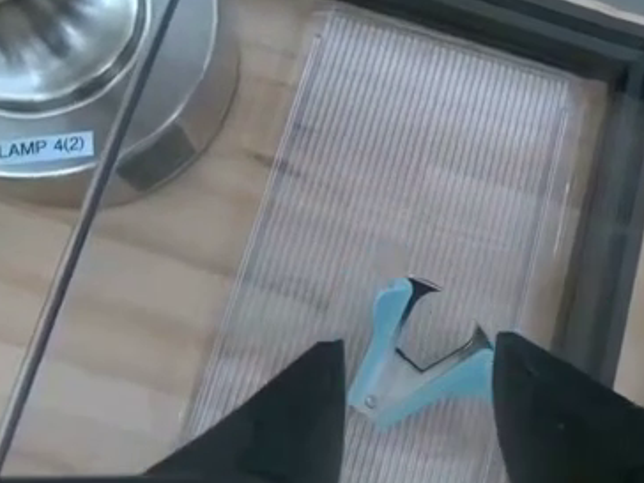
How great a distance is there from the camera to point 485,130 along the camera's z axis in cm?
24.7

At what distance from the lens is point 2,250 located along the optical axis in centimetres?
23.9

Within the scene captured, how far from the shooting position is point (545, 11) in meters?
0.242

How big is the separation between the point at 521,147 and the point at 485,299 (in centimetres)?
6.9

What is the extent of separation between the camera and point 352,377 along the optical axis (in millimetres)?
226

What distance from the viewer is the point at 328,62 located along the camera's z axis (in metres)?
0.253

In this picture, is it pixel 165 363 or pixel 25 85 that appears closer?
pixel 25 85

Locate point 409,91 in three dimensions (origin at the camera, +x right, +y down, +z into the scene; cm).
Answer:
(3.9, -6.6, 25.1)

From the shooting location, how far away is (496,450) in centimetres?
21.9

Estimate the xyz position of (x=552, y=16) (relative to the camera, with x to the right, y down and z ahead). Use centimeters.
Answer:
(10.1, -9.7, 24.3)

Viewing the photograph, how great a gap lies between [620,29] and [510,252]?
10.8cm

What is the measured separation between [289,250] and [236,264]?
0.073ft

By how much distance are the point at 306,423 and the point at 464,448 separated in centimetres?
17.3

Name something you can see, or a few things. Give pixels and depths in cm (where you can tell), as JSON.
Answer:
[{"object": "clear tray", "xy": [409, 275]}, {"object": "light blue staple remover", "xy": [413, 368], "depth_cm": 21.8}]

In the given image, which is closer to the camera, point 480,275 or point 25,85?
point 25,85

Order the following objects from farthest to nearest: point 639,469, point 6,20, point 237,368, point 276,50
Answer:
point 276,50 → point 237,368 → point 6,20 → point 639,469

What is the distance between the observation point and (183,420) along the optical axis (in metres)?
0.224

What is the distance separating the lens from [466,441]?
0.220m
